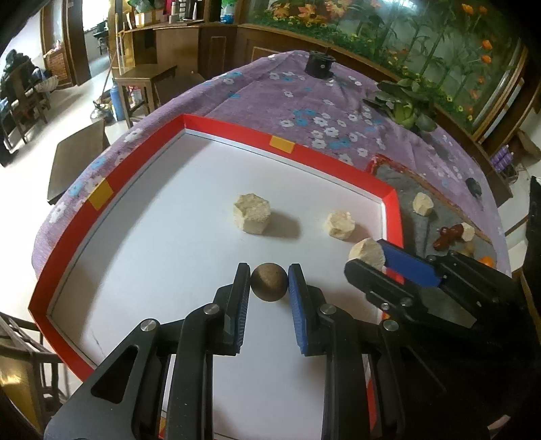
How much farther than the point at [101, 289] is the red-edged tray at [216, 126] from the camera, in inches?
3.9 inches
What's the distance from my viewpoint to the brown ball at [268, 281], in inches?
4.4 inches
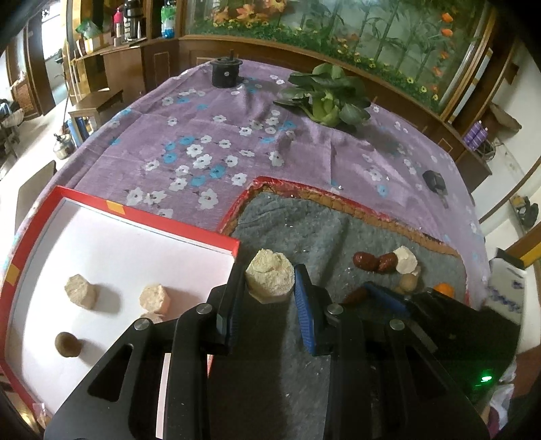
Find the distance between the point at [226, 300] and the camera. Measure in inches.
3.4 inches
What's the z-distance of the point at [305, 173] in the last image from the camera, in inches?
10.8 inches
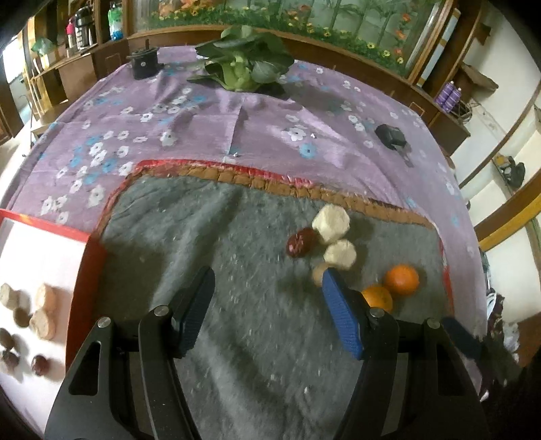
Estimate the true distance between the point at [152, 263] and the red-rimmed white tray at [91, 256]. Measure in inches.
2.1 inches
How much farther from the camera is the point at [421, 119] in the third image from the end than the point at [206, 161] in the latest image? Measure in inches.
4.7 inches
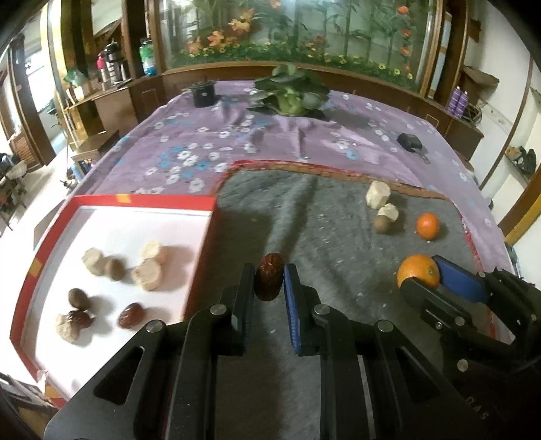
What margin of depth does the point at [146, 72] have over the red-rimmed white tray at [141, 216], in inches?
30.0 inches
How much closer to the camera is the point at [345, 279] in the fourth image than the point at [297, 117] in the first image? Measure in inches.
4.1 inches
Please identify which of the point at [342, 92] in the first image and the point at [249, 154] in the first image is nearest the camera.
The point at [249, 154] in the first image
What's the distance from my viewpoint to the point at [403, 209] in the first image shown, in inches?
9.1 inches
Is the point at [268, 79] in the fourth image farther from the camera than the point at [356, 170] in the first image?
Yes
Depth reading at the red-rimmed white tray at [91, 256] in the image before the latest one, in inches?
4.5 inches
